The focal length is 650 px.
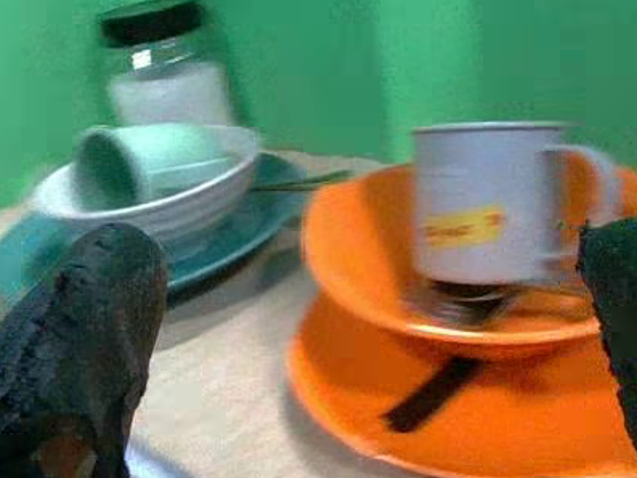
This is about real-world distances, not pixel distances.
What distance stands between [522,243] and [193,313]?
0.19 meters

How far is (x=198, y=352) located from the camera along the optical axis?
0.35 metres

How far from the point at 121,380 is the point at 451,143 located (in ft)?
0.81

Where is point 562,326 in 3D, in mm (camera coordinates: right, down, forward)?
(111, 40, 297)

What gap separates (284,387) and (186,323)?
0.09 metres

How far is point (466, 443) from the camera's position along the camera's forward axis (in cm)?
25.9

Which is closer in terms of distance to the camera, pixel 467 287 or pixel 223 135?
pixel 467 287

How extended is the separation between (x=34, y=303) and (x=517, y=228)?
25.6 centimetres

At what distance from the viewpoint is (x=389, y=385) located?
299 millimetres

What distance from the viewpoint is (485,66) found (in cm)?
44.8

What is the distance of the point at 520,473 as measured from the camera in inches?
9.27

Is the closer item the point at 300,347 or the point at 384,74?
the point at 300,347

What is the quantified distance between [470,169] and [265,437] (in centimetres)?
15.1

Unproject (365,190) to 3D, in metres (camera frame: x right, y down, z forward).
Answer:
(0.026, -0.028, 0.368)

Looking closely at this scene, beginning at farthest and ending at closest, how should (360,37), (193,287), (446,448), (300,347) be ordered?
(360,37) → (193,287) → (300,347) → (446,448)

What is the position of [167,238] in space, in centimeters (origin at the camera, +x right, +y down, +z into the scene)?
(-9.1, -0.1, 39.7)

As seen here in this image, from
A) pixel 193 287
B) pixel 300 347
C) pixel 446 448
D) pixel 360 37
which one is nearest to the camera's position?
pixel 446 448

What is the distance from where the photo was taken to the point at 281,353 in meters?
0.34

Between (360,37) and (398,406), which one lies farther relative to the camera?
(360,37)

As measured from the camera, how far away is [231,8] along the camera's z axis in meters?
0.58

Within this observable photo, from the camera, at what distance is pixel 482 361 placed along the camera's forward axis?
0.30 m

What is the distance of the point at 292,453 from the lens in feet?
0.91

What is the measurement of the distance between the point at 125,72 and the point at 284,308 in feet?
0.99
